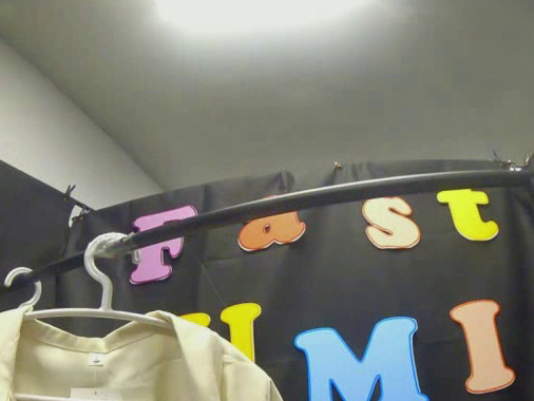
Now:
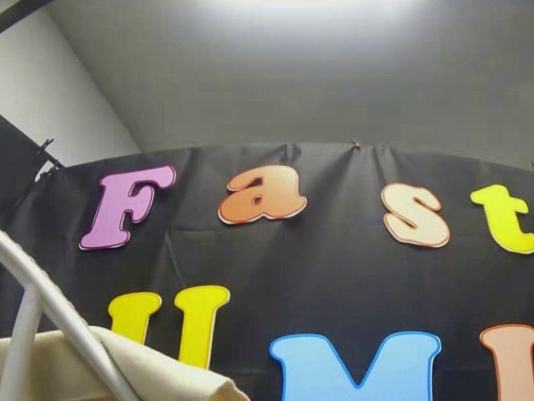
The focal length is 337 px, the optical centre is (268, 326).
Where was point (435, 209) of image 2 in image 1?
[407, 214]
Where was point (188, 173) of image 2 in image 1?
[206, 209]
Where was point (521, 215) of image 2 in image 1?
[482, 206]
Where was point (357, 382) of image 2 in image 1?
[360, 358]
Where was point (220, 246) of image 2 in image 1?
[244, 269]
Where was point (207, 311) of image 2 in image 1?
[246, 323]
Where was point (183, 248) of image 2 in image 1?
[217, 275]
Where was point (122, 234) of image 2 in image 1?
[165, 268]
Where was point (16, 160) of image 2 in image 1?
[47, 210]
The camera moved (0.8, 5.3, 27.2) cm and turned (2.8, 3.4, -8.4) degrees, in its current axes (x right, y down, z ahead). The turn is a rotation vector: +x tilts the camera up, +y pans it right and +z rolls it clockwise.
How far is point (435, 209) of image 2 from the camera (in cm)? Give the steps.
Same point in image 1: (407, 214)
Lens distortion: too large to triangulate
Depth by eye ≈ 75.9 cm
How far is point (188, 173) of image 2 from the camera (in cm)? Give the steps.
Same point in image 1: (206, 209)
Lens distortion: too large to triangulate
Depth by eye ≈ 89.0 cm
